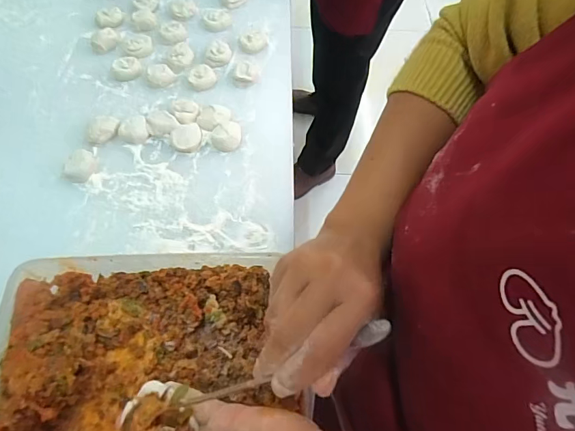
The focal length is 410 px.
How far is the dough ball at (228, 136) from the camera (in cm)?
56.5
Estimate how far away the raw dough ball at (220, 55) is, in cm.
64.9
